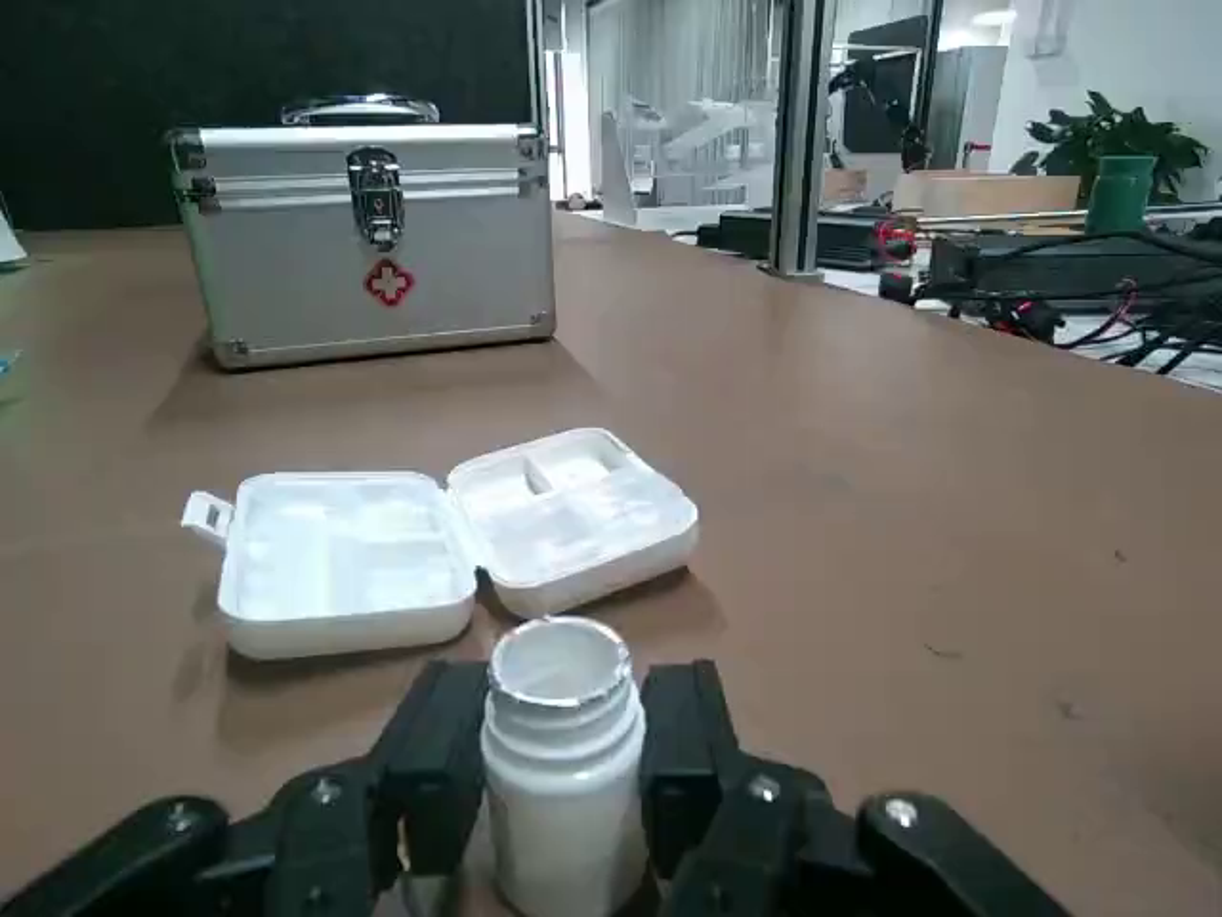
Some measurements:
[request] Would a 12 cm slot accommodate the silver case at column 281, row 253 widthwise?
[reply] No
